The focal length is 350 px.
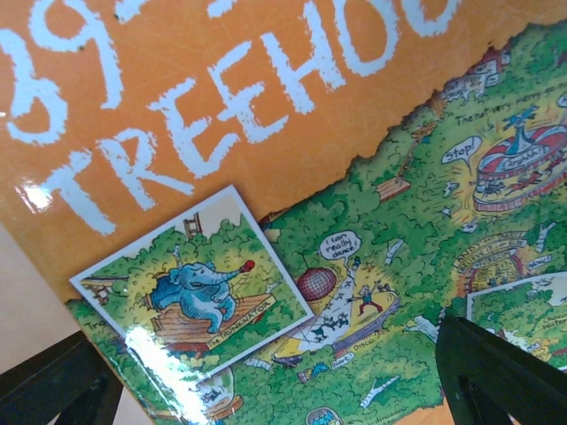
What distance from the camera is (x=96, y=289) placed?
0.07 metres

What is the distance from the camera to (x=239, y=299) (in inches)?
3.13

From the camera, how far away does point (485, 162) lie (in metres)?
0.08

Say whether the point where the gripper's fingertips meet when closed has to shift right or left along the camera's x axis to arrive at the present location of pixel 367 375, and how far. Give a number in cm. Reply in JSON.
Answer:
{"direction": "right", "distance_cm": 2.4}

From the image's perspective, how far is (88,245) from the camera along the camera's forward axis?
0.07 m

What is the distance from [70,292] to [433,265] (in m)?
0.08

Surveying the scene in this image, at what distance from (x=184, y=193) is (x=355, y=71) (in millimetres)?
40

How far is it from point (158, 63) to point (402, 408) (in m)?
0.12

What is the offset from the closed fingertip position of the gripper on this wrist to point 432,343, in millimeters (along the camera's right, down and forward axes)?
(42, 2, 2)

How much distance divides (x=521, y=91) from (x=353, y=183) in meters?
0.04

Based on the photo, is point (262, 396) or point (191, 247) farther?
point (262, 396)

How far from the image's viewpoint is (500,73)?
7.0cm

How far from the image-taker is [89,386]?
7.9 cm

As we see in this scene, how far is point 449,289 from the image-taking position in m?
0.09

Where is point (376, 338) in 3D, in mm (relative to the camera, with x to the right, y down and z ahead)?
(26, 33, 92)

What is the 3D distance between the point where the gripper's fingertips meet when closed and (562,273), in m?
0.08

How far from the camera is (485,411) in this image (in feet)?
0.26

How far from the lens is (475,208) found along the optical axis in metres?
0.08

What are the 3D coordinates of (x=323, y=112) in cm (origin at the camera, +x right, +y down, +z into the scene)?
(0.8, -2.0, 6.7)

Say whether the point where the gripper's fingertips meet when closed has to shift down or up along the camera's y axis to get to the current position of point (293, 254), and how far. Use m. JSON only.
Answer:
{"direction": "up", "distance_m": 0.025}

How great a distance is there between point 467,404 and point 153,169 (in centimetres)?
8.7

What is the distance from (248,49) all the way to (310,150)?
0.071 ft

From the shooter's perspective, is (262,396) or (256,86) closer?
(256,86)

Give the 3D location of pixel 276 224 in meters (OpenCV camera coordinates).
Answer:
(-0.001, 0.002, 0.074)
